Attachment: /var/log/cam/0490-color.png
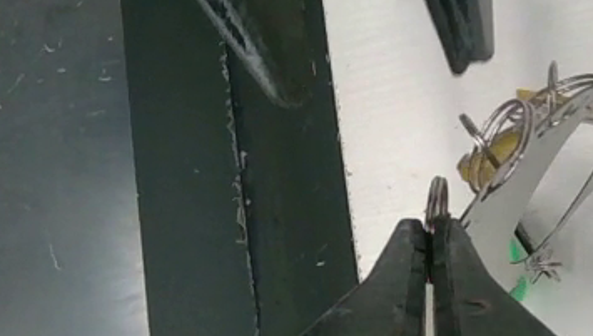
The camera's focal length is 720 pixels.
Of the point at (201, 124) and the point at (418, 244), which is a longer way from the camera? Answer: The point at (201, 124).
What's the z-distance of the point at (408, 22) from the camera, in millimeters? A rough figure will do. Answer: 387 mm.
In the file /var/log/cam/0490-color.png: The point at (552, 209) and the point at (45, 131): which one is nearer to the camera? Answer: The point at (552, 209).
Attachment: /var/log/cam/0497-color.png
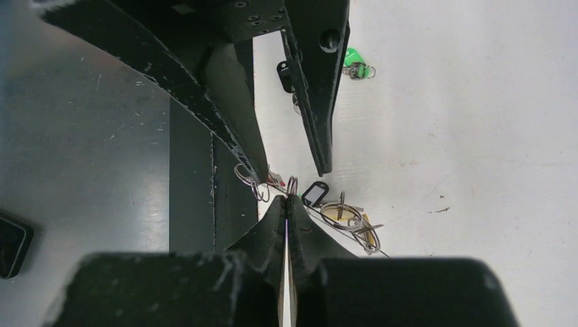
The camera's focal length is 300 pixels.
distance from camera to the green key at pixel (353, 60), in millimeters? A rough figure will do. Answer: 389 mm.
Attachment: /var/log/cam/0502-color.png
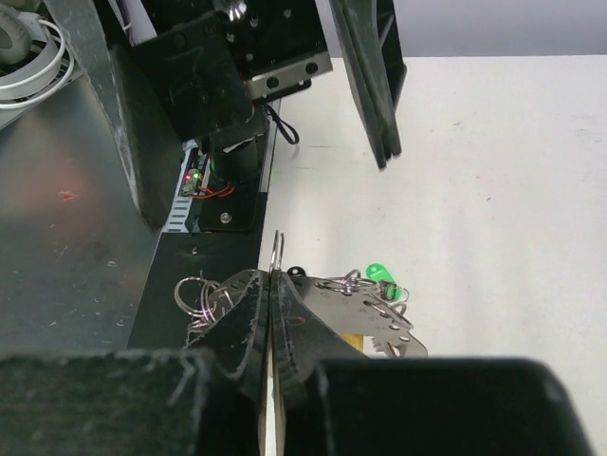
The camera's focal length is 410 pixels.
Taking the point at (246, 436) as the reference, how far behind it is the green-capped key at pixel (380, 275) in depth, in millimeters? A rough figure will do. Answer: 398 mm.
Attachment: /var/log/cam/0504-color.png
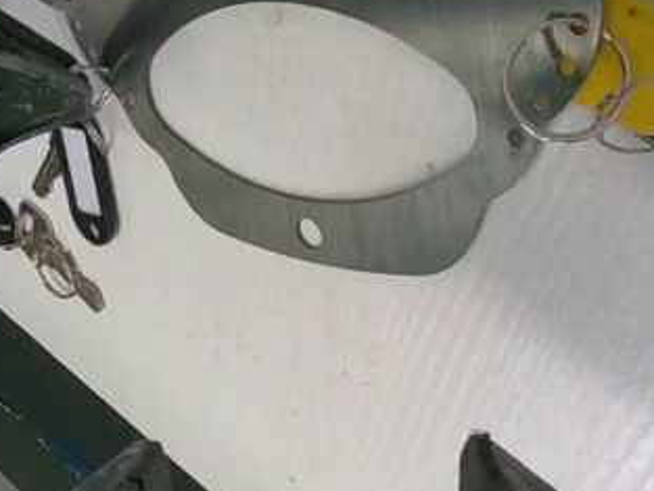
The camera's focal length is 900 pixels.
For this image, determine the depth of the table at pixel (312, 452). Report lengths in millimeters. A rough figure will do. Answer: 287 mm.
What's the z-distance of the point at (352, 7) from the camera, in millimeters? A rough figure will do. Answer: 214 mm.
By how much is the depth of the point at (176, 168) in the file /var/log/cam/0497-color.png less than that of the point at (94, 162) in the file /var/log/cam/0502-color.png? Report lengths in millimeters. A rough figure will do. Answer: 156 mm.
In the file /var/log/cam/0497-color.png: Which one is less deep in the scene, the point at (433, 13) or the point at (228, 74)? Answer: The point at (228, 74).
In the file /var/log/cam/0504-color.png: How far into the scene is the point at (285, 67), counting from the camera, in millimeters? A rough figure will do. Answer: 234 mm.
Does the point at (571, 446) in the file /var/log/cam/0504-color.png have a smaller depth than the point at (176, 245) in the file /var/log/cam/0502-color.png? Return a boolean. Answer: True
